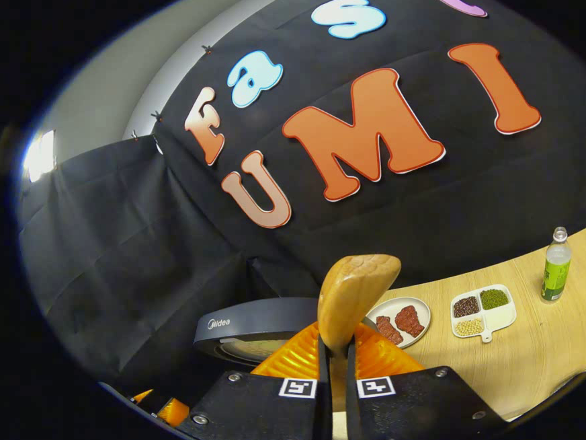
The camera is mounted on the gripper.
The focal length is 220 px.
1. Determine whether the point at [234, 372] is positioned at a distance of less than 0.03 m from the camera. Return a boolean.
False
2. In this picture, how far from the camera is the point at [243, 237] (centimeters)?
90.8
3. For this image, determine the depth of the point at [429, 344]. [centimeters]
34.3
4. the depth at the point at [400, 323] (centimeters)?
45.4
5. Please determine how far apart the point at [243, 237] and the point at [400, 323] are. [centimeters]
70.3
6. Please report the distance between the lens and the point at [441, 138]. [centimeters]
39.1
